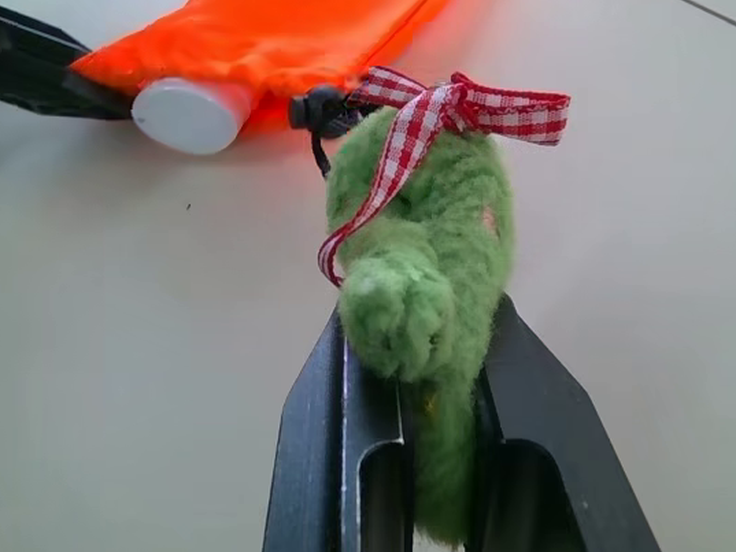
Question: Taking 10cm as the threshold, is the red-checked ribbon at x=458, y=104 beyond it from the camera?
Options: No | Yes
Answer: No

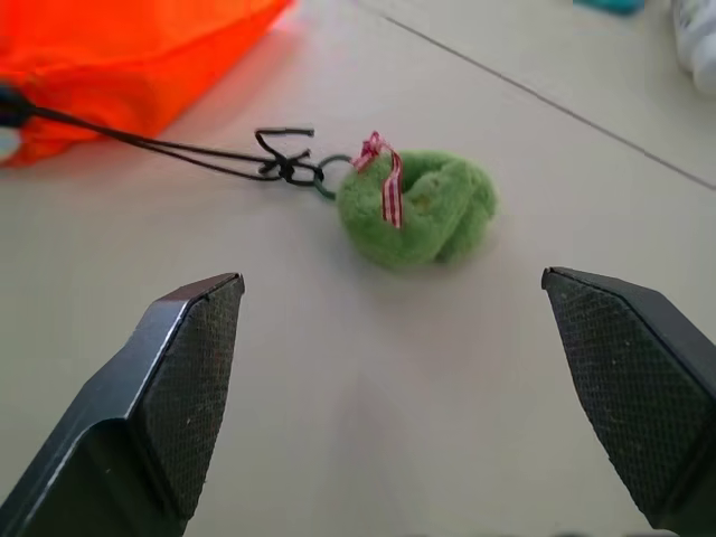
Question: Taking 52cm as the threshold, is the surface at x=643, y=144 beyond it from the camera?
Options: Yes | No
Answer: No

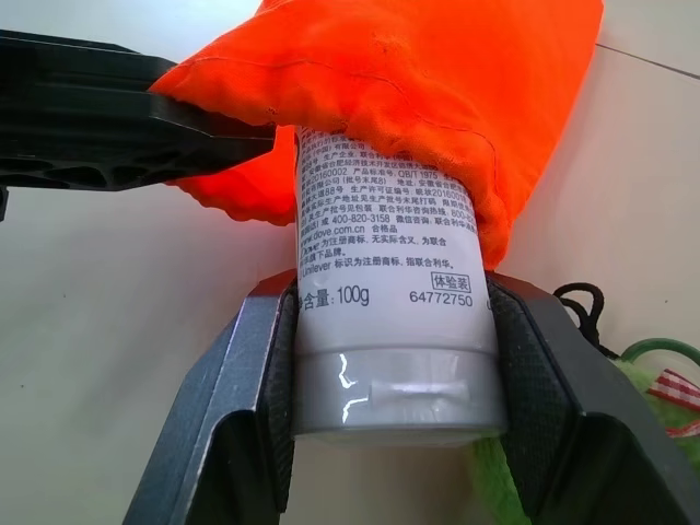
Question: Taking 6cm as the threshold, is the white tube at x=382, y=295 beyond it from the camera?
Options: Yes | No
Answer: Yes

